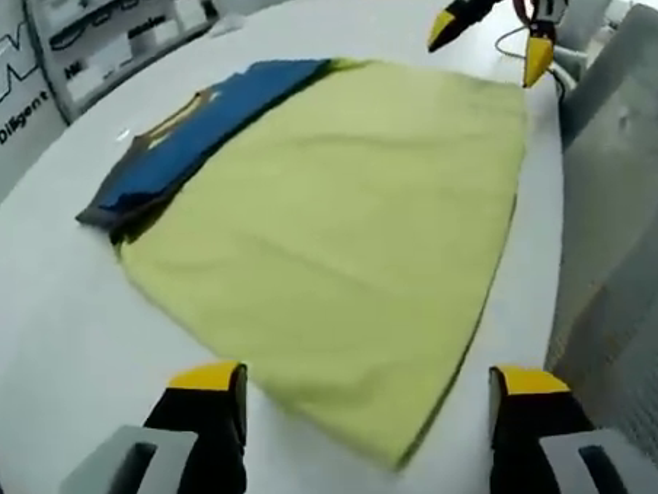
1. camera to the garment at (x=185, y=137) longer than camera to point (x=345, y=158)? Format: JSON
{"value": true}
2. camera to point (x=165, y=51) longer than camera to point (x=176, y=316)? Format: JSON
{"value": true}
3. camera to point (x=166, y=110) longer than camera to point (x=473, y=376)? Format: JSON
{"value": true}
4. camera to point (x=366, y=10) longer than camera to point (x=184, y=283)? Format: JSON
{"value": true}
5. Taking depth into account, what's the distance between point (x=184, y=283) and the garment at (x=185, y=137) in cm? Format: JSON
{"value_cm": 19.9}
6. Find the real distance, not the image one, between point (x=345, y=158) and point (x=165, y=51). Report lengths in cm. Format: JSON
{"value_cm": 279.1}
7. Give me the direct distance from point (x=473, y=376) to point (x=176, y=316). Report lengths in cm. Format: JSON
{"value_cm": 16.5}
